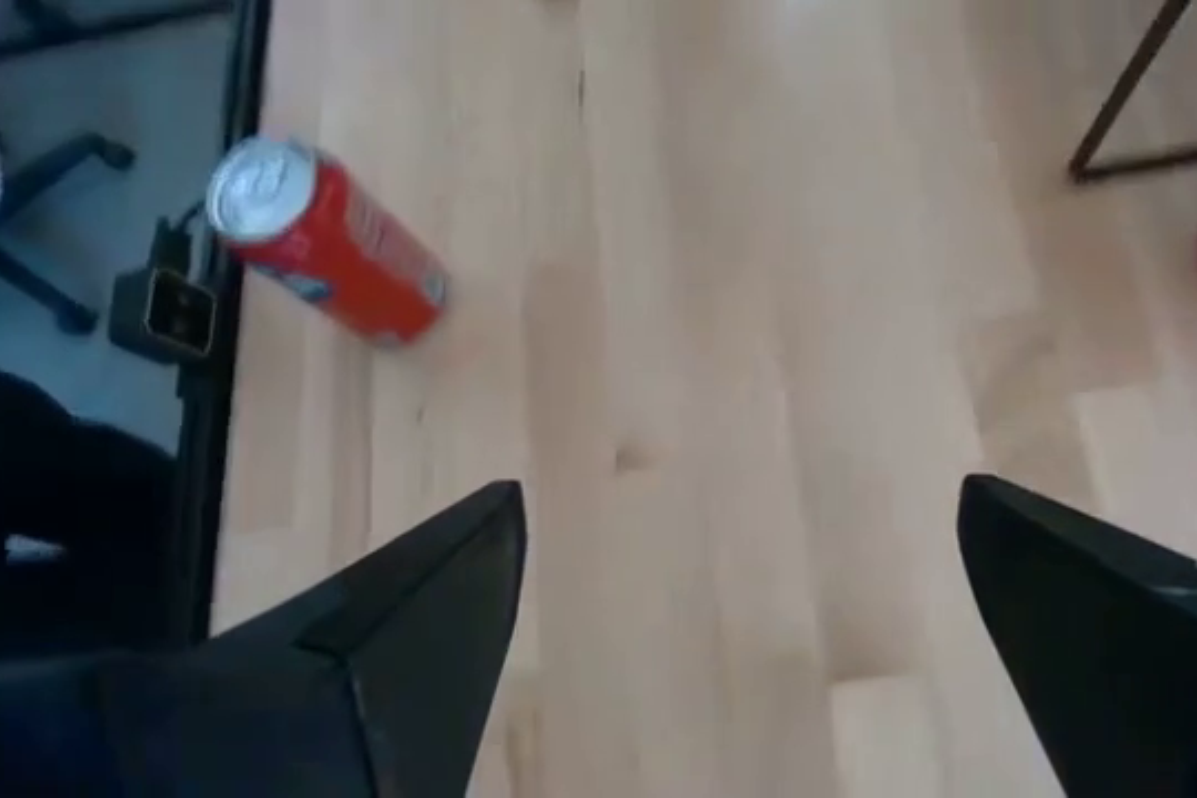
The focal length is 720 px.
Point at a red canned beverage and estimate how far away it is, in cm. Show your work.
Position in the image: (295, 220)
Edges: (295, 291), (361, 191)
Span in the image = √((361 - 295)² + (291 - 191)²) = 120 px
Actual span ≈ 5.7 cm
Distance = focal length × actual span / span in the image = 720 × 5.7 / 120 = 34.2 cm
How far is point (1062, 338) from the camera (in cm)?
37.1
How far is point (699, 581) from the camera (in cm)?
36.1
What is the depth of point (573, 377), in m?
0.41
